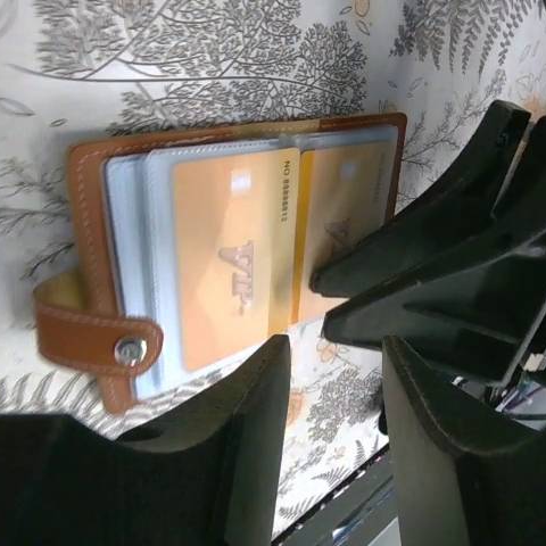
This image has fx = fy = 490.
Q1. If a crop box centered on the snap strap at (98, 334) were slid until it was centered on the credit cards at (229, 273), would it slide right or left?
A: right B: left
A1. A

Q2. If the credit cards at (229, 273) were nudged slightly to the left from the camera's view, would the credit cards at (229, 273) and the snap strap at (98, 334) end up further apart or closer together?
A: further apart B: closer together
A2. B

